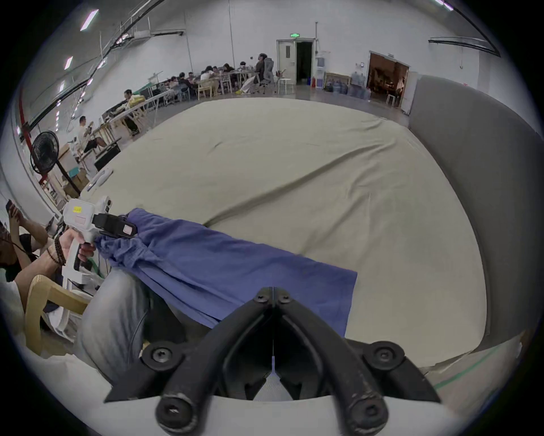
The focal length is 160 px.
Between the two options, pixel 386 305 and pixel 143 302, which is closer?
pixel 386 305

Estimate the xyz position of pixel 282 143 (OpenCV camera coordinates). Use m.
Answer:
(0.038, -0.277, 0.554)

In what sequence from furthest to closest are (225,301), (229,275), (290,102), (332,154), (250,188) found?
(290,102) → (332,154) → (250,188) → (229,275) → (225,301)

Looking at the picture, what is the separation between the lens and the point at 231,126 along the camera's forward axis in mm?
702

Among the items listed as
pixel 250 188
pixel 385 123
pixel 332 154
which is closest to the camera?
pixel 250 188

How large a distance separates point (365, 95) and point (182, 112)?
5.844 m

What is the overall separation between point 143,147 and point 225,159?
697 millimetres

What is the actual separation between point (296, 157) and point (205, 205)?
312mm

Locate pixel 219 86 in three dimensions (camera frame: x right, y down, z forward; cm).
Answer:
(-176.2, -437.9, 401.5)

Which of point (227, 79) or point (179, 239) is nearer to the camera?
point (179, 239)

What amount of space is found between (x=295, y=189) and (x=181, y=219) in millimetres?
294

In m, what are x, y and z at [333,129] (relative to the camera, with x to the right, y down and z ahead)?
(0.292, -0.421, 0.653)

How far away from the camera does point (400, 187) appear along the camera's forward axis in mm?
399

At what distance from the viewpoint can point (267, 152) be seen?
51.2 centimetres

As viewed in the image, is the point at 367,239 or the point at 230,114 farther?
the point at 230,114

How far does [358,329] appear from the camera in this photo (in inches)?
7.83

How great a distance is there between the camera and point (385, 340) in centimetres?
17.6

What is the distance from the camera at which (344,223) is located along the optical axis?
0.327 metres

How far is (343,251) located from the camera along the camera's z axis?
0.288 m

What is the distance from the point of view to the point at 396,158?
1.659 ft

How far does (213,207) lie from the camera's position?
0.370m

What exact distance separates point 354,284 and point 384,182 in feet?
1.145

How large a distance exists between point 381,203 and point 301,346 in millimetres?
406
